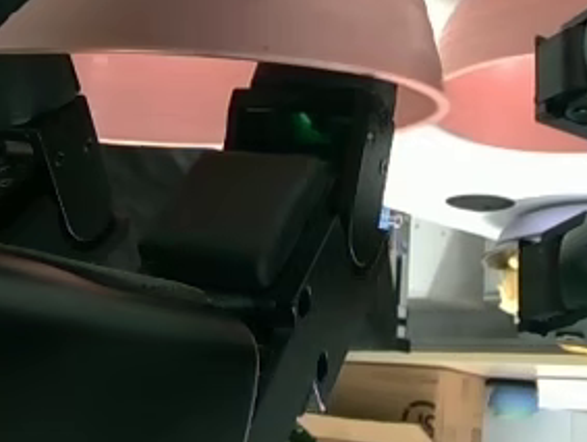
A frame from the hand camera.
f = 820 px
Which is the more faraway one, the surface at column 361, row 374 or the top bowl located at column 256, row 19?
The surface at column 361, row 374

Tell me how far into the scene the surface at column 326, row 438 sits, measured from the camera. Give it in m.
About 2.012 metres

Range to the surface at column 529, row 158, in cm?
About 55.6 centimetres

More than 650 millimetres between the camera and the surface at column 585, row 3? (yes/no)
No

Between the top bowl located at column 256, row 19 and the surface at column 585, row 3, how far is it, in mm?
About 188 millimetres

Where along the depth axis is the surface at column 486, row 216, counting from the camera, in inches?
About 27.7 inches

